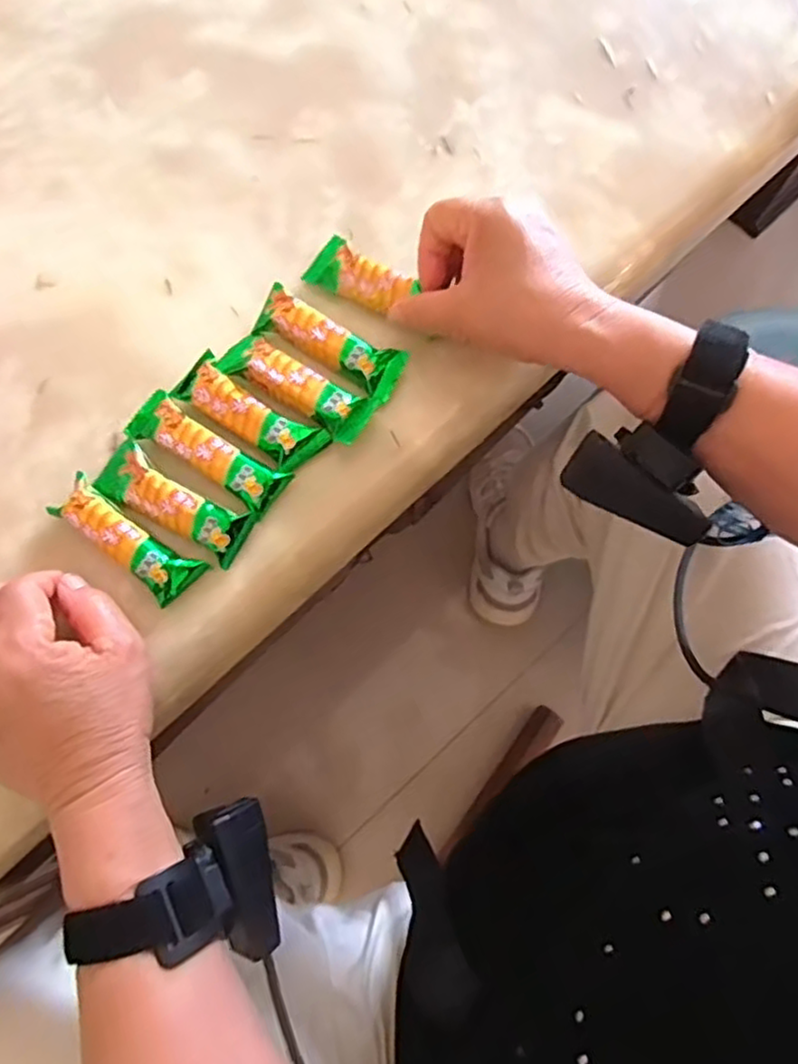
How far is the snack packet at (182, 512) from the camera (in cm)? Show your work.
Opposite edges: (107, 462), (240, 549)
Physical size: about 8.5 cm
Size in pixels = sqrt((240 - 107)^2 + (549 - 462)^2) = 159 px
Focal length: about 690 px
Depth = focal length * physical size / size in pixels = 690 * 8.5 / 159 = 36.9 cm
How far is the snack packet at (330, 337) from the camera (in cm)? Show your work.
Opposite edges: (263, 306), (398, 381)
Physical size: about 8.7 cm
Size in pixels = sqrt((398 - 263)^2 + (381 - 306)^2) = 154 px
Depth = focal length * physical size / size in pixels = 690 * 8.7 / 154 = 39.0 cm
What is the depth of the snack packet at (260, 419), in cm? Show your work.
Opposite edges: (190, 371), (312, 457)
Physical size: about 8.3 cm
Size in pixels = sqrt((312 - 190)^2 + (457 - 371)^2) = 149 px
Depth = focal length * physical size / size in pixels = 690 * 8.3 / 149 = 38.4 cm
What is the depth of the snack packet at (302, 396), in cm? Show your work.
Opposite edges: (231, 348), (363, 429)
Physical size: about 8.6 cm
Size in pixels = sqrt((363 - 231)^2 + (429 - 348)^2) = 155 px
Depth = focal length * physical size / size in pixels = 690 * 8.6 / 155 = 38.3 cm
